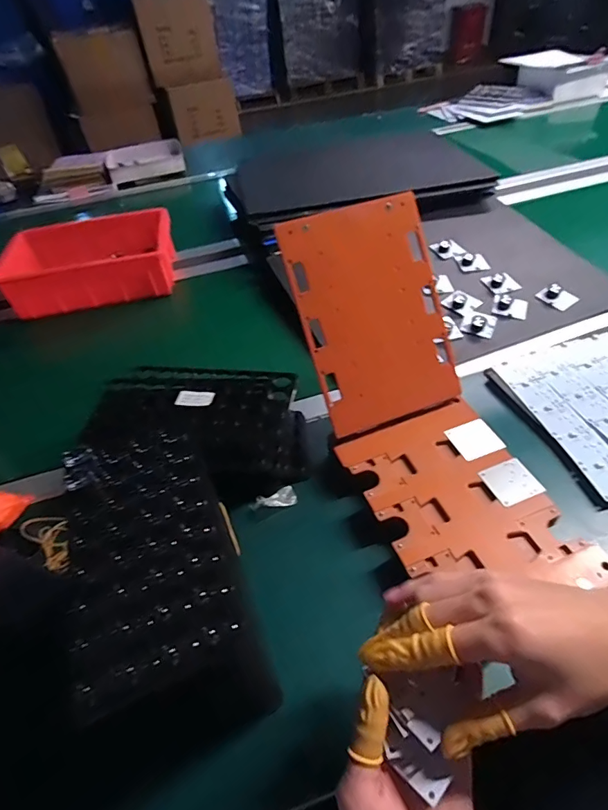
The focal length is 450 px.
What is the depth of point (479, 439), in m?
0.499
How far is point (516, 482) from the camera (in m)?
0.453
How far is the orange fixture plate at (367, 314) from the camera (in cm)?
49.9
